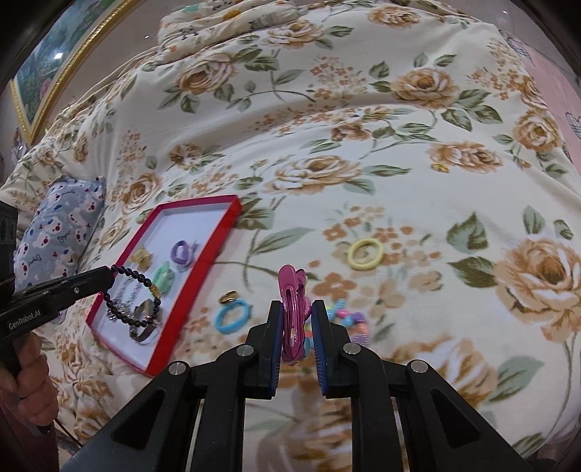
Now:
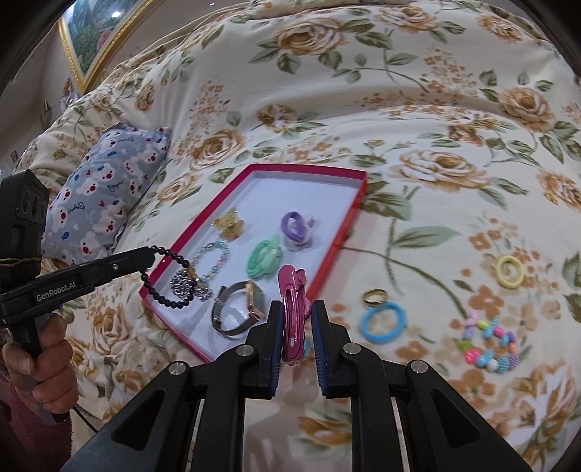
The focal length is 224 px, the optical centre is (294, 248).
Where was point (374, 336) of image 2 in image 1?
[224, 328]
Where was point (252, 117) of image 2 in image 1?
[165, 159]
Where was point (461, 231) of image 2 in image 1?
[315, 227]
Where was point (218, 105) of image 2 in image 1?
[137, 152]
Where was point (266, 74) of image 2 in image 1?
[172, 117]
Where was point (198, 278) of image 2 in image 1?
[123, 304]
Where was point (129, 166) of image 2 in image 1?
[73, 217]
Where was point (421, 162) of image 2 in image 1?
[292, 172]
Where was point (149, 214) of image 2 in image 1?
[94, 258]
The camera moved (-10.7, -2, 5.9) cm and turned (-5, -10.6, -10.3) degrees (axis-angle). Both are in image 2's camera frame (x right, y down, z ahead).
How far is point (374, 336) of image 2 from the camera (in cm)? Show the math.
In image 1: (224, 328)
Lens distortion: too large to triangulate
Depth: about 16.5 cm
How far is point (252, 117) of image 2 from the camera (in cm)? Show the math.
In image 1: (165, 159)
Lens distortion: too large to triangulate
Depth: about 50.3 cm
